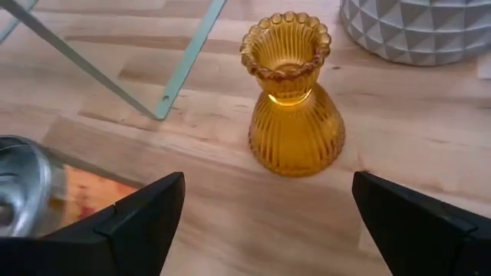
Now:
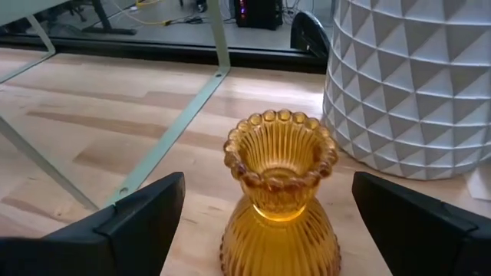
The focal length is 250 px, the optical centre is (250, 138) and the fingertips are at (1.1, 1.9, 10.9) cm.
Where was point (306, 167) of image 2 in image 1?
[307, 61]
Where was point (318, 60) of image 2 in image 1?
out of view
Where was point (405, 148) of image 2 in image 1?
[415, 36]
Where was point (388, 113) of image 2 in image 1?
[400, 1]
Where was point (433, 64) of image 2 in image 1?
out of view
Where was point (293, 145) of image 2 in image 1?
[298, 43]
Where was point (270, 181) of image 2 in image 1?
[276, 73]
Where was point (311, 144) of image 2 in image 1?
[311, 40]
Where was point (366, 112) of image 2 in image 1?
[378, 1]
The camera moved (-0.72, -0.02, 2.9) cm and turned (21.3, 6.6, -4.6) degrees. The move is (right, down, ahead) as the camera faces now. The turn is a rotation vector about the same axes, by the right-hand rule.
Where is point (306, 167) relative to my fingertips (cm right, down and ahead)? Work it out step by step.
In image 1: (307, 61)
Lens distortion: small
Without the rotation = (307, 61) rotated by (-21.3, -6.6, 4.6) degrees = (277, 160)
Shift in x = 277 − 306 = -29 px
Pixels from centre = 277 − 250 = 27 px
Depth = (focal length × move right − pixels from centre × move ahead) ÷ shift = (250 × (-0.72) − 27 × 2.9) ÷ (-29) = (-180 − 78.3) ÷ (-29) = -258.3 ÷ (-29) = 8.9 cm
Right of the camera = (x − centre x) × depth ÷ focal length = (306 − 250) × 8.9 ÷ 250 = 2.0 cm
Down from the camera = (y − centre y) × depth ÷ focal length = (167 − 138) × 8.9 ÷ 250 = 1.0 cm
Offset = (right, down, depth) − fingertips = (2.0, 1.0, 8.9) − (1.1, 1.9, 10.9) = (0.9, -0.9, -2.0) cm
Between the fingers? maybe
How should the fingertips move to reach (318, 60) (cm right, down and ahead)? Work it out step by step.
In image 1: out of view, so can't triangulate
Depth by eye ≈ 27.4 cm
Right of the camera = (x − centre x) × depth ÷ focal length = (318 − 250) × 27.4 ÷ 250 = 7.5 cm
Down from the camera = (y − centre y) × depth ÷ focal length = (60 − 138) × 27.4 ÷ 250 = -8.5 cm
Offset = (right, down, depth) − fingertips = (7.5, -8.5, 27.4) − (1.1, 1.9, 10.9) = (6.4, -10.4, 16.5) cm
Between the fingers? no
